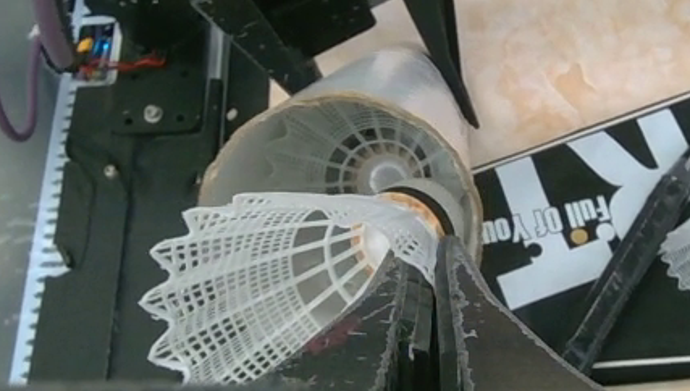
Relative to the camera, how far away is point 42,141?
0.580 metres

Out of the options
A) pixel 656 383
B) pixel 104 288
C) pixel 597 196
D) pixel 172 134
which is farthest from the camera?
pixel 172 134

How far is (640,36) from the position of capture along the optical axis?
54.0 cm

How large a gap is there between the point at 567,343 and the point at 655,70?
0.241 m

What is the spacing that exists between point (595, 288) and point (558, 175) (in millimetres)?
91

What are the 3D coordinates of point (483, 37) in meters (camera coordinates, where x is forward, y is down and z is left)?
(0.561, -0.130, -0.115)

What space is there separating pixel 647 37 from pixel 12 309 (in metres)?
0.521

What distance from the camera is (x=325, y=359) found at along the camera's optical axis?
0.284 feet

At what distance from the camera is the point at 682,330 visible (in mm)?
449

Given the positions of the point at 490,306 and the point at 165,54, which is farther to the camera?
the point at 165,54

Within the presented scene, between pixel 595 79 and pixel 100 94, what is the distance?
39.4 centimetres

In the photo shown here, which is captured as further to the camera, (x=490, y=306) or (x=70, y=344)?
(x=70, y=344)

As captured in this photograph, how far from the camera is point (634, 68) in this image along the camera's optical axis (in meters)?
0.532

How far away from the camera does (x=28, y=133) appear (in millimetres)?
581

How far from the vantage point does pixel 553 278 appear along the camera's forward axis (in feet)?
1.557

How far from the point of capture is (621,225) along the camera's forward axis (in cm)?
48.0

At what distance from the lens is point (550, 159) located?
1.650 feet

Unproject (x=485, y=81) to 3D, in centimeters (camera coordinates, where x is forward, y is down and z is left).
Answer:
(54.8, -9.1, -11.3)

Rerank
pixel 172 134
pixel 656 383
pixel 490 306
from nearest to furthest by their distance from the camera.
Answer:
pixel 490 306 → pixel 656 383 → pixel 172 134

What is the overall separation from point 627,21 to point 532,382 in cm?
54.3

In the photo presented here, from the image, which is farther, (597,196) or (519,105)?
(519,105)

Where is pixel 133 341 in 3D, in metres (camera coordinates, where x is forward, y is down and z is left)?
(0.511, 0.099, 0.142)

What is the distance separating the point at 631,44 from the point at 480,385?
53.4 centimetres
